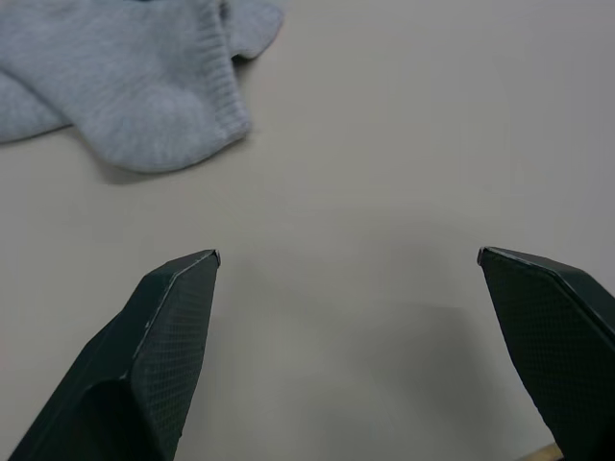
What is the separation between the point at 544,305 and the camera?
72mm

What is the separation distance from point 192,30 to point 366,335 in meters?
0.15

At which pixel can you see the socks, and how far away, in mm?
(134, 86), 175 mm

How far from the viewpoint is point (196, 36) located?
17.2 centimetres

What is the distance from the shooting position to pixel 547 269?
7.3 cm

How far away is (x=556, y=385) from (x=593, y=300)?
0.02m

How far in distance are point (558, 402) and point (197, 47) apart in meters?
0.18

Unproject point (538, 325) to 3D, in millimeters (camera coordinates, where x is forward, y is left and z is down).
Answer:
(73, -45, 19)

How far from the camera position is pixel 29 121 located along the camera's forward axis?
0.600 ft

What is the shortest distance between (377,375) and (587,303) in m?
0.05

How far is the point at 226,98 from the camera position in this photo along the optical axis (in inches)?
6.64

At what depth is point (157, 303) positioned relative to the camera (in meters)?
0.07

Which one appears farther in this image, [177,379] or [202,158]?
[202,158]

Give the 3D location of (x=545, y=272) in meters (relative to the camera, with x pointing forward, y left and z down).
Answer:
(0.073, -0.046, 0.008)

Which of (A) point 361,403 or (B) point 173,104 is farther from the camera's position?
(B) point 173,104

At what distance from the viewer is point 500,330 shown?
91mm

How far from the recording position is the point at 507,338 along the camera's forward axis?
0.09 m

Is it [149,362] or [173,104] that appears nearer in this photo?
[149,362]
